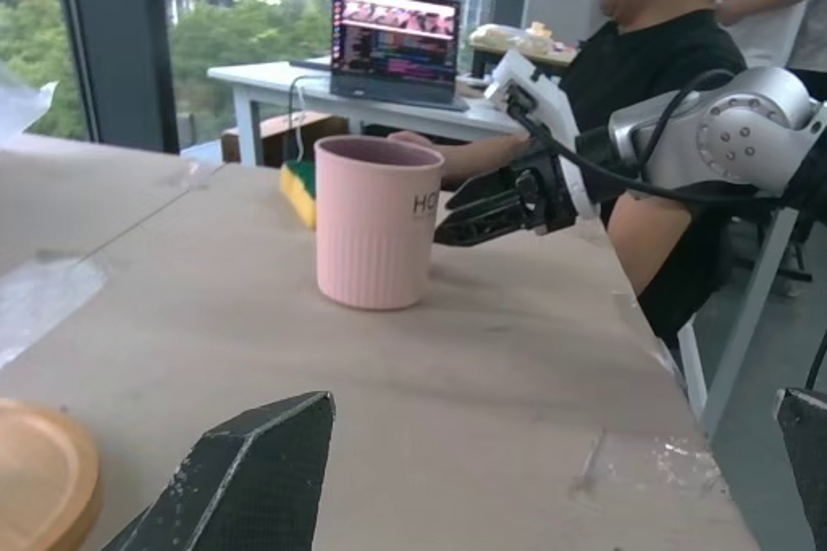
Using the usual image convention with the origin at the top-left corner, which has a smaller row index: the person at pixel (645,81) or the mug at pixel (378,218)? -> the person
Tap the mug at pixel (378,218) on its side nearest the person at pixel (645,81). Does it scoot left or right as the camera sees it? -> left
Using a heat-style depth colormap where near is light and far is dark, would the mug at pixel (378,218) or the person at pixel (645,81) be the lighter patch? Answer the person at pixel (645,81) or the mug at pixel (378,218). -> the mug
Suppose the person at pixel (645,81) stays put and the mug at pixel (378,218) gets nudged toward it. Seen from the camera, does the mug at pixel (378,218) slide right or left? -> right
